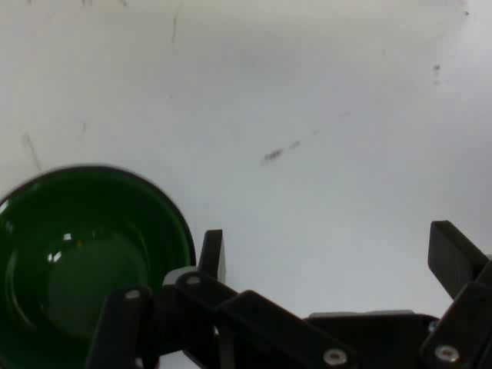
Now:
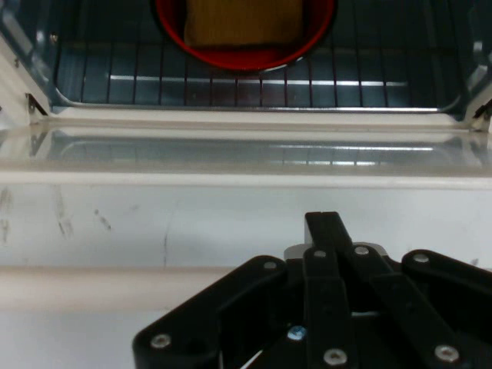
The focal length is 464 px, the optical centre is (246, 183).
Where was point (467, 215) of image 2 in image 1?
[434, 34]
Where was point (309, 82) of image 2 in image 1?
out of view
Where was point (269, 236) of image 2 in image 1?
[271, 31]
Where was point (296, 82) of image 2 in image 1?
out of view
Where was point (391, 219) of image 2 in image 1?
[373, 30]
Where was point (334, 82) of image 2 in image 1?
out of view
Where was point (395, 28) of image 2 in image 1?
out of view
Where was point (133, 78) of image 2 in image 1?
out of view
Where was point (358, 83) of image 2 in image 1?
out of view
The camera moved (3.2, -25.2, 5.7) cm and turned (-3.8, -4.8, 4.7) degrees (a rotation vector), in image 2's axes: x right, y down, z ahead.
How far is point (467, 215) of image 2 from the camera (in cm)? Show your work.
Match in image 1: (434, 34)
Lens distortion: small
Corrected for the turn = (434, 34) rotated by (3.8, 4.8, -4.7) degrees = (471, -25)
Parallax in y = -25 − 215 = -240 px
Pixels from centre = -25 − 183 = -208 px
Depth = (focal length × move down − pixels from centre × move ahead) / parallax = (464 × (-25.2) − (-208) × 5.7) / (-240) = (-11692.8 − (-1185.6)) / (-240) = -10507.2 / (-240) = 43.8 cm
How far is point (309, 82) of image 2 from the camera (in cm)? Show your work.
Match in image 1: out of view, so can't triangulate
Estimated depth ≈ 48.0 cm
